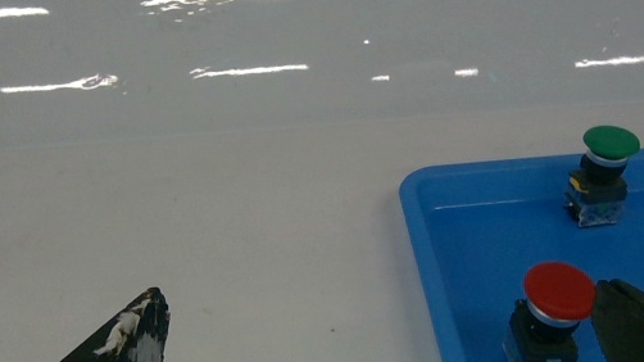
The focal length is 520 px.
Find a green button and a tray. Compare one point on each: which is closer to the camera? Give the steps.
Green button: at (607, 141), depth ≈ 38.0 cm
Tray: at (485, 220), depth ≈ 43.0 cm
Depths: 38.0 < 43.0
Answer: green button
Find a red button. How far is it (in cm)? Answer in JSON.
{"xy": [559, 289], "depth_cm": 27.4}
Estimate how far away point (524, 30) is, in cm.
57.1
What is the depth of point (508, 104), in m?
0.590
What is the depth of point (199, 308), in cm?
37.7
